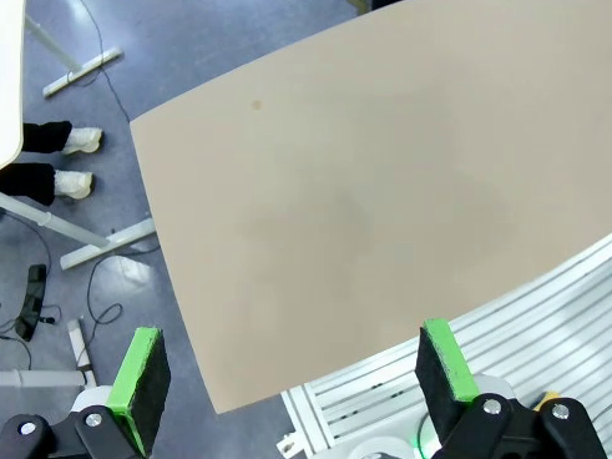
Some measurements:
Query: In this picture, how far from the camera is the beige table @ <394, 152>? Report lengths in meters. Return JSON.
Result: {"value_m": 0.76}
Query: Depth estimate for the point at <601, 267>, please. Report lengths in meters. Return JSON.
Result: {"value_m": 0.78}
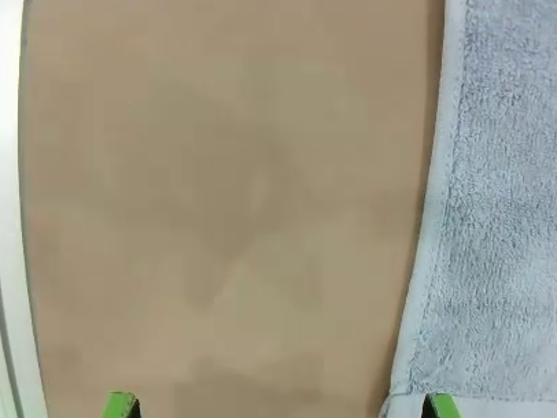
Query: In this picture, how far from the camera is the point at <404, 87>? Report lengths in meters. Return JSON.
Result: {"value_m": 0.16}
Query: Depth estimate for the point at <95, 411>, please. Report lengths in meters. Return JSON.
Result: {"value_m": 0.18}
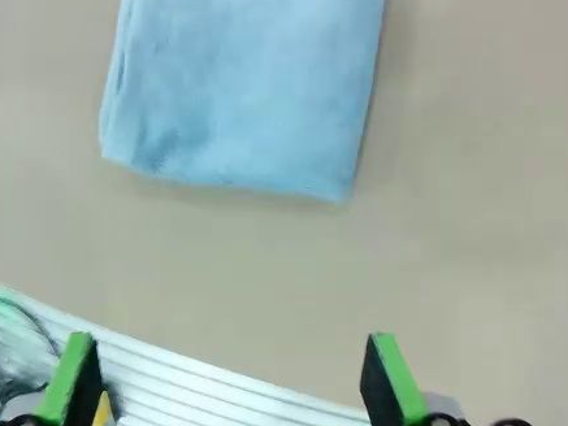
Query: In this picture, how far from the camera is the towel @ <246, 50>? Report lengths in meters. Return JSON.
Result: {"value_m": 0.30}
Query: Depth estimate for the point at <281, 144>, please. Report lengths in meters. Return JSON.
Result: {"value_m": 0.31}
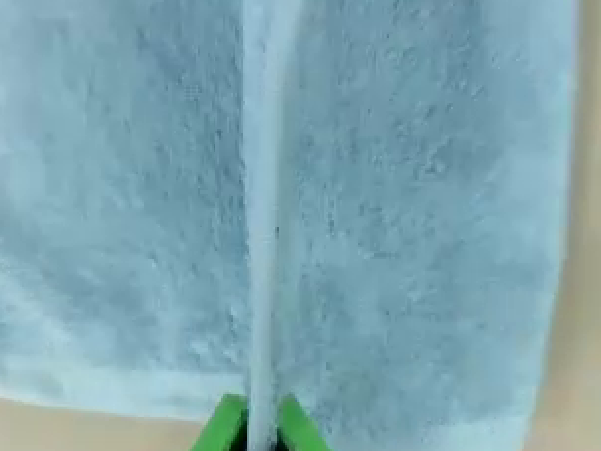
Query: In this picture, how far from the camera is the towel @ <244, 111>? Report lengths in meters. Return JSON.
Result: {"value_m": 0.20}
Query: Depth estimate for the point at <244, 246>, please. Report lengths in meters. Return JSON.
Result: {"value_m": 0.22}
